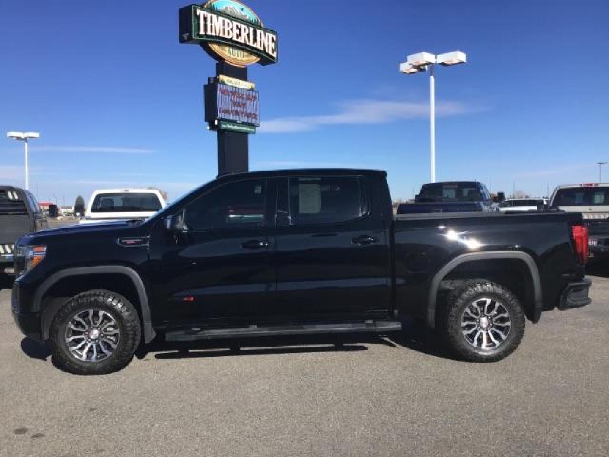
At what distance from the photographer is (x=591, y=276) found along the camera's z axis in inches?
430

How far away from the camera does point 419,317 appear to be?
209 inches

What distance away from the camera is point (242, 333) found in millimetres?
4969

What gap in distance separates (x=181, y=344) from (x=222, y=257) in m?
1.60

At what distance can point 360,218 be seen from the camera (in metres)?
5.24

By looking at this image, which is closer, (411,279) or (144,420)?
(144,420)

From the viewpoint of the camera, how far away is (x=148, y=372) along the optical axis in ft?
16.6

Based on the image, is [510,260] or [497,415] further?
[510,260]

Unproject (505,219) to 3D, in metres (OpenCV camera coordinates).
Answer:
(2.02, -0.09, 5.27)

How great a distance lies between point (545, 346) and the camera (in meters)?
5.76

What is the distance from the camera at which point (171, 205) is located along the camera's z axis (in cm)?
521

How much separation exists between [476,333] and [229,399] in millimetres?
2557

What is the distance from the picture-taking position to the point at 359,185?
17.7ft

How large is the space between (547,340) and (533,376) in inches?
55.0

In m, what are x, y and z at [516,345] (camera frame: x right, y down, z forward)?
(2.15, 1.19, 5.29)

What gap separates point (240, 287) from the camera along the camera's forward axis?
500 cm

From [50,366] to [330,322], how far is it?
2.86 m

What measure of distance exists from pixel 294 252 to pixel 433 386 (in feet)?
5.72

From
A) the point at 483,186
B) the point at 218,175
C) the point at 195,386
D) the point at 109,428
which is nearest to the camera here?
the point at 109,428

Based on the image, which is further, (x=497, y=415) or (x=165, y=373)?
(x=165, y=373)

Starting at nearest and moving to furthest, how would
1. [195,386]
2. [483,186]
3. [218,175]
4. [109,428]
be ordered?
[109,428], [195,386], [218,175], [483,186]

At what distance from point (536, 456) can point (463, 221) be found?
2.45m

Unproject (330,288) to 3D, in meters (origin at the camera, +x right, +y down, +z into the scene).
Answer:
(0.25, 0.58, 5.07)
